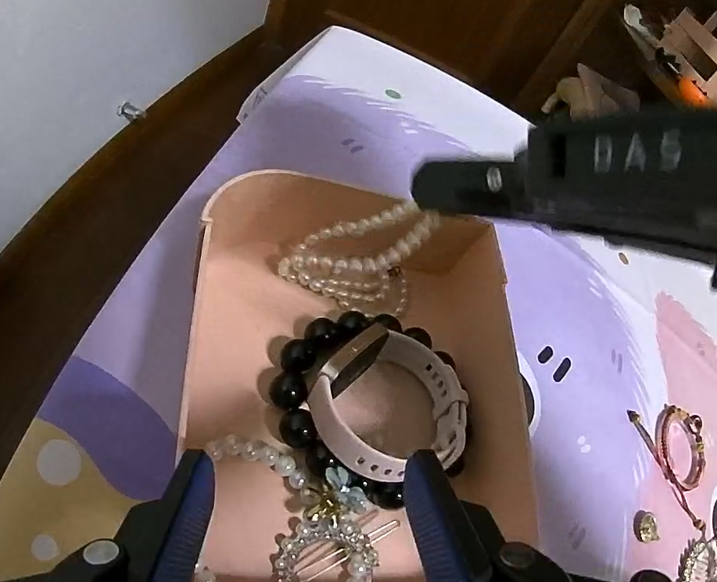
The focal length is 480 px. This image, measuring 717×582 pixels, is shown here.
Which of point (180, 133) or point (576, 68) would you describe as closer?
point (180, 133)

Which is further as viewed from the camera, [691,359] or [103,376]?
[691,359]

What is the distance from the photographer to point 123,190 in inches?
39.03

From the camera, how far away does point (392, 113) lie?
336mm

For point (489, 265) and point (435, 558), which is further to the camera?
point (489, 265)

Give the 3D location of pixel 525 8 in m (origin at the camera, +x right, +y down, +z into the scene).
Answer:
(0.516, -0.849, 1.204)

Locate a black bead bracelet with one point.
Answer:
[294,375]

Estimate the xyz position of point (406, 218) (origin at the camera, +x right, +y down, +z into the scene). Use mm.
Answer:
(23, -34, 221)

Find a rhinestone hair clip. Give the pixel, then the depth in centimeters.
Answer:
(325, 555), 16.0 centimeters

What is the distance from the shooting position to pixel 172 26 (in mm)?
940

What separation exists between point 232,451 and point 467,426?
0.333 ft

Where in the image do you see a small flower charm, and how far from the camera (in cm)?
[339,489], 16.0 cm

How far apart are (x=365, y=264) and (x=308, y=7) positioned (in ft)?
4.95

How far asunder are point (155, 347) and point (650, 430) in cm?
30.5

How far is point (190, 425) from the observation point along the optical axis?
16.9 centimetres

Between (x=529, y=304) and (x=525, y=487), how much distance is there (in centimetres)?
14.2

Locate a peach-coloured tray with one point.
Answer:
[227, 312]

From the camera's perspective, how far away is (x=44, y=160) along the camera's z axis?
29.75 inches

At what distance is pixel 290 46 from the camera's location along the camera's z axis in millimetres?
1542

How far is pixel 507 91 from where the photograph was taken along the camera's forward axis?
1442 mm

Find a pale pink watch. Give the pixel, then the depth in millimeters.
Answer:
(384, 406), 204 millimeters

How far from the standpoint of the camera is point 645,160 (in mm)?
78

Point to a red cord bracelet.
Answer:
(681, 445)
